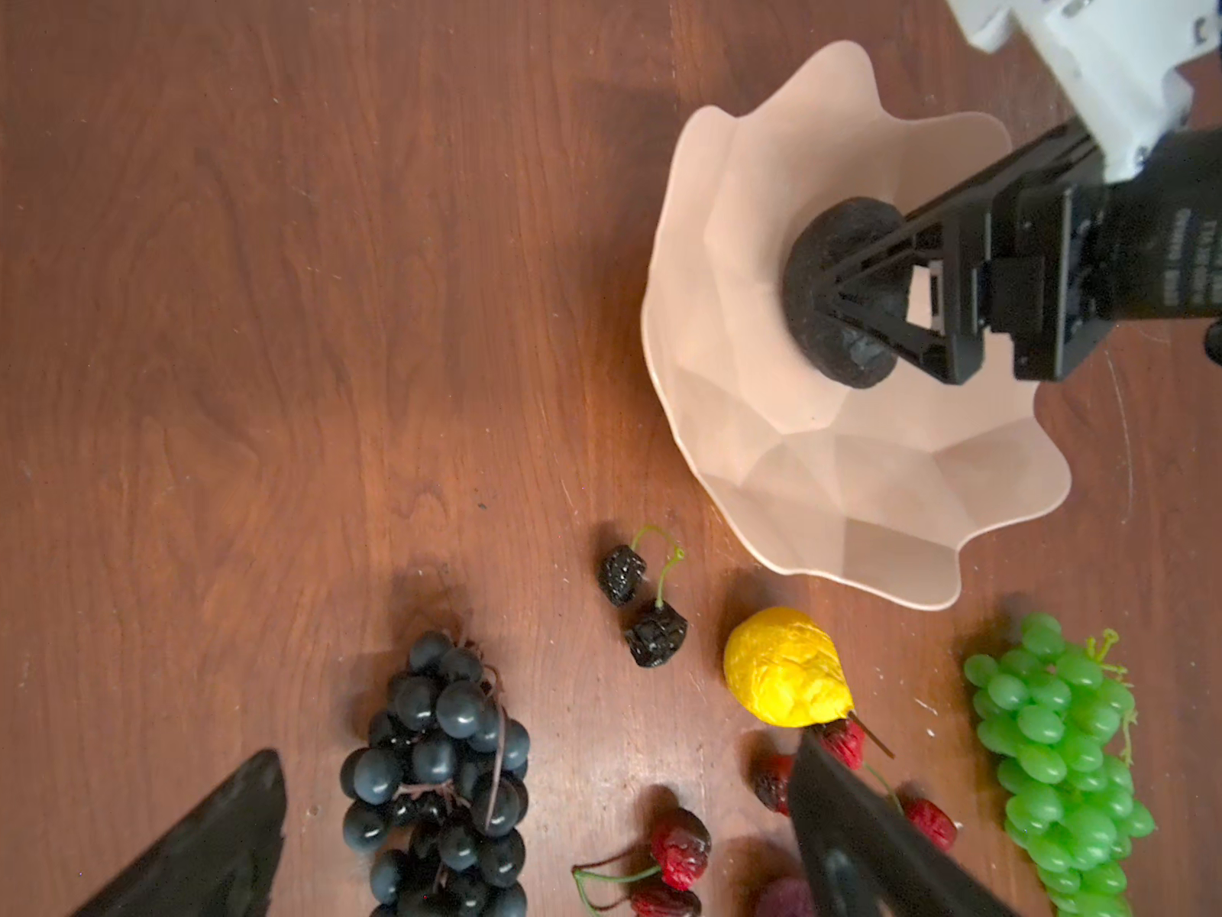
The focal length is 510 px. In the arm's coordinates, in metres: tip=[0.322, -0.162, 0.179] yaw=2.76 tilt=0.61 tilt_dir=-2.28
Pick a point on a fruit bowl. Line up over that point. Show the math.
Fruit bowl: pixel (855, 485)
Where the gripper would land: (462, 625)
Offset right in the picture ≈ 0.212 m
Offset up in the picture ≈ 0.065 m
Picture right, in the arm's axes = (cos(yaw), sin(yaw)) = (cos(2.76), sin(2.76)) = (-0.928, 0.372)
Picture up, in the arm's axes = (-sin(yaw), cos(yaw)) = (-0.372, -0.928)
Move = offset right × picture right + offset up × picture up = 0.212 × (-0.928, 0.372) + 0.065 × (-0.372, -0.928) = (-0.221, 0.019) m
Goal = tip + move = (0.322, -0.162) + (-0.221, 0.019) = (0.101, -0.143) m
Length of the move = √((-0.221)² + 0.019²) = 0.222 m
Lined up already (within 0.02 m)? 0.222 ≥ 0.02, so no
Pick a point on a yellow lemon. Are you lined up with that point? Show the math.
Yellow lemon: pixel (783, 670)
Where the gripper would land: (462, 625)
Offset right in the picture ≈ 0.151 m
Offset up in the picture ≈ -0.021 m
Picture right, in the arm's axes = (cos(yaw), sin(yaw)) = (cos(2.76), sin(2.76)) = (-0.928, 0.372)
Picture up, in the arm's axes = (-sin(yaw), cos(yaw)) = (-0.372, -0.928)
Move = offset right × picture right + offset up × picture up = 0.151 × (-0.928, 0.372) + (-0.021) × (-0.372, -0.928) = (-0.132, 0.076) m
Goal = tip + move = (0.322, -0.162) + (-0.132, 0.076) = (0.190, -0.086) m
Length of the move = √((-0.132)² + 0.076²) = 0.152 m
Lined up (within 0.02 m)? 0.152 ≥ 0.02, so no
